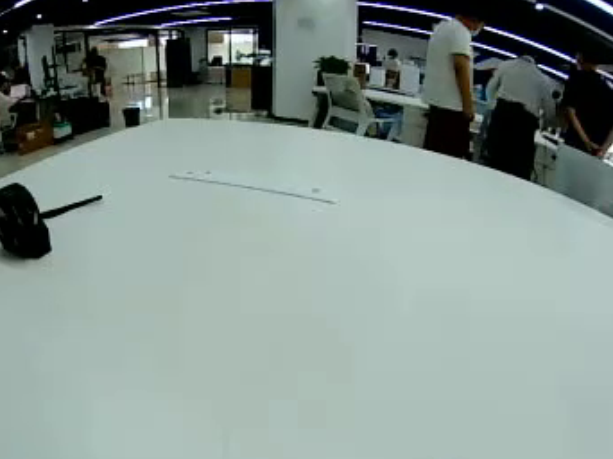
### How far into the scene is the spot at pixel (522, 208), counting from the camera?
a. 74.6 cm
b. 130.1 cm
a

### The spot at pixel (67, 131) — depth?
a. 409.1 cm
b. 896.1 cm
a

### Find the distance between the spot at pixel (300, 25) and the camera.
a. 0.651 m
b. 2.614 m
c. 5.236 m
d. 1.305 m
c

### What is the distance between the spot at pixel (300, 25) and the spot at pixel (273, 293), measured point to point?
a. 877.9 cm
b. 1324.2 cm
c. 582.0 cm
c

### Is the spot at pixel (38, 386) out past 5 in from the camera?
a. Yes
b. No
a

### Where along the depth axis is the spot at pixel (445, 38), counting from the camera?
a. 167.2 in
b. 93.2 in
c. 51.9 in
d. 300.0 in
b

